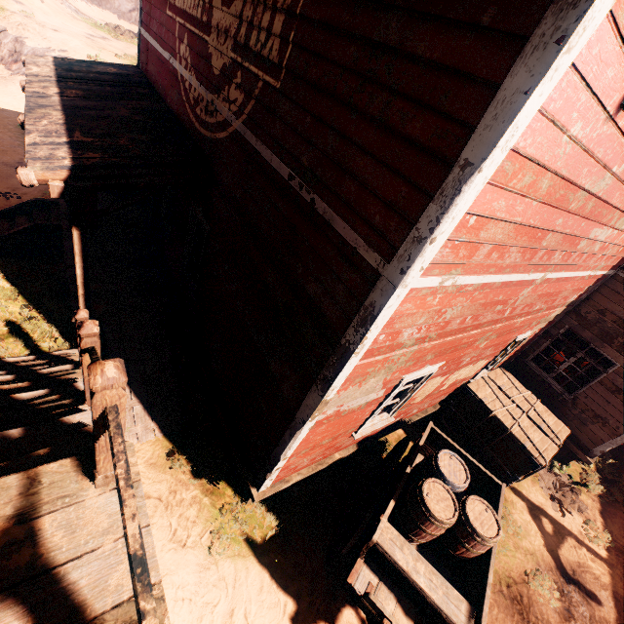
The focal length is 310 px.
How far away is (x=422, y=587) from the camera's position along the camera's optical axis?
4090 millimetres

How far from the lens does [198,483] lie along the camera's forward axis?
5.38 m

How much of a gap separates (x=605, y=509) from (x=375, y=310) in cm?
1114

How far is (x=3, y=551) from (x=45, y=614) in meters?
0.43

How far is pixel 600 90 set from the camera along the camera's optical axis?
1.93 m

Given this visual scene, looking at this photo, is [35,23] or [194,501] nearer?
[194,501]

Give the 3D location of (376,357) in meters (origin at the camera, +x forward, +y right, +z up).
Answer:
(3.27, 0.68, -0.47)

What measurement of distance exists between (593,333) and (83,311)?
1100 cm

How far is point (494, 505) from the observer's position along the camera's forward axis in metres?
5.45

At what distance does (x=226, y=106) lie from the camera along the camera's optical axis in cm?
439

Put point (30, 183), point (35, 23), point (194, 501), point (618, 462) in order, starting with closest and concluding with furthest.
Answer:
point (30, 183)
point (194, 501)
point (618, 462)
point (35, 23)

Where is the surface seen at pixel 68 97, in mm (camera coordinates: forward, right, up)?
(5832, -4547, 4019)

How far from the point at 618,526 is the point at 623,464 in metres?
3.10

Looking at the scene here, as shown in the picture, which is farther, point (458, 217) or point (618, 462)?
point (618, 462)

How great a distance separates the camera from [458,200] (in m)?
1.97

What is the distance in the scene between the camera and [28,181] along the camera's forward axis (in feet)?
13.1

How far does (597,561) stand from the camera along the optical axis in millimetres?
7219

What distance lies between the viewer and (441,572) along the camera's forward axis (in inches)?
191

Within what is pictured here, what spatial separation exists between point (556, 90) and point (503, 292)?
8.62 ft

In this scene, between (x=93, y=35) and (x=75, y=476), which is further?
(x=93, y=35)

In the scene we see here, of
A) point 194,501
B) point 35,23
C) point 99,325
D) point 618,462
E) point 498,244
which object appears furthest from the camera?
point 35,23

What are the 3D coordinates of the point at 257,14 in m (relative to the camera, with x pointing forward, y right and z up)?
(3.56, -0.62, 3.40)

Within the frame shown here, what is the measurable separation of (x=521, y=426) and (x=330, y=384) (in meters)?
6.13
